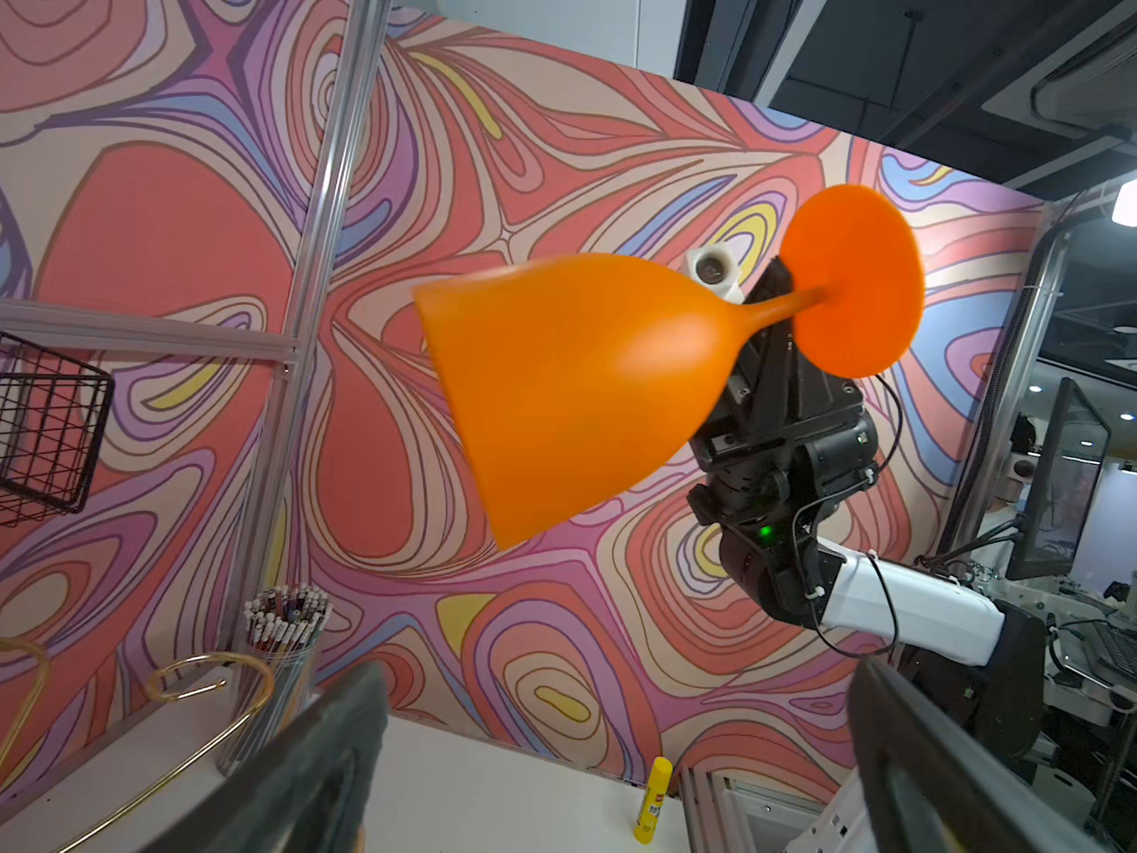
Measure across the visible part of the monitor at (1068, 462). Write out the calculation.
True size ≈ 22.8 cm
Edges: (1033, 576), (1088, 400)
Size in pixels = √((1088 − 1033)² + (576 − 400)²) = 184 px
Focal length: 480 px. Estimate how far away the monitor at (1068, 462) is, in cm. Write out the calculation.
Depth = focal length × true size ÷ size in pixels = 480 × 22.8 ÷ 184 = 59.5 cm
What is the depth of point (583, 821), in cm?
61.8
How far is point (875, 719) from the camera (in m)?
0.085
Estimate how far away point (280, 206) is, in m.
0.634
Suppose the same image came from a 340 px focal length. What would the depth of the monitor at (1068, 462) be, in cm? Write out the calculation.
Depth = focal length × true size ÷ size in pixels = 340 × 22.8 ÷ 184 = 42.1 cm
